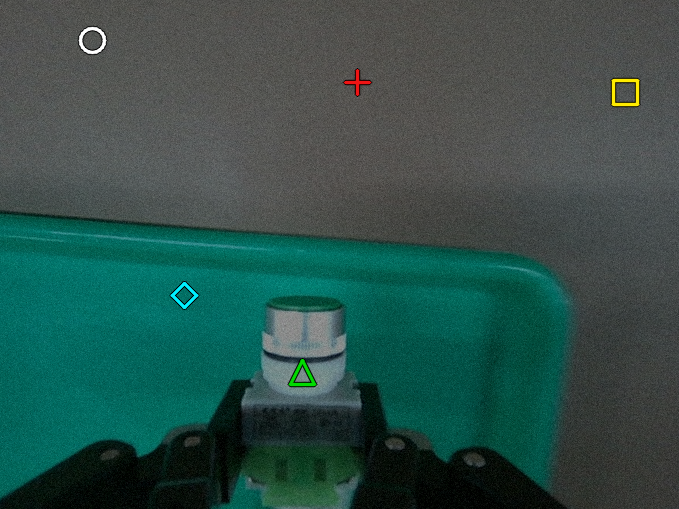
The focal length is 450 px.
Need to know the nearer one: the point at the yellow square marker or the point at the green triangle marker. The closer one is the point at the green triangle marker.
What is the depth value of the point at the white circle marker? Depth: 8.2 inches.
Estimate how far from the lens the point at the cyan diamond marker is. Maybe 8.7 inches.
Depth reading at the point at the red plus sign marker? The camera is 8.2 inches from the point at the red plus sign marker.
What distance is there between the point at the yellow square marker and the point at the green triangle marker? Roughly 7.7 inches in a straight line.
